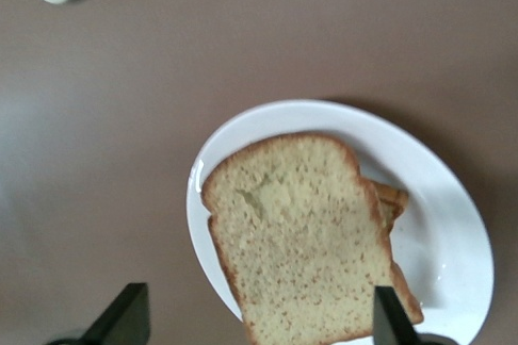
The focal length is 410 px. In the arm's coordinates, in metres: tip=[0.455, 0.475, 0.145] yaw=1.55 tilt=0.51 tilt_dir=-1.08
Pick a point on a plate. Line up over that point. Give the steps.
Plate: at (448, 253)
Spot straight below the gripper: (343, 194)
Error right in the image: about 0.062 m
Error up in the image: about -0.041 m
Image right, in the arm's axes = (cos(yaw), sin(yaw)) = (cos(1.55), sin(1.55)) = (0.021, 1.000)
Image up, in the arm's axes = (-sin(yaw), cos(yaw)) = (-1.000, 0.021)
Move = error right * image right + error up * image up = 0.062 * (0.021, 1.000) + (-0.041) * (-1.000, 0.021) = (0.042, 0.061) m
New position = tip + move = (0.455, 0.475) + (0.042, 0.061) = (0.497, 0.536) m
Distance to move = sqrt(0.042^2 + 0.061^2) = 0.074 m
Lined up before the move (within 0.02 m)? 0.074 >= 0.02, so no
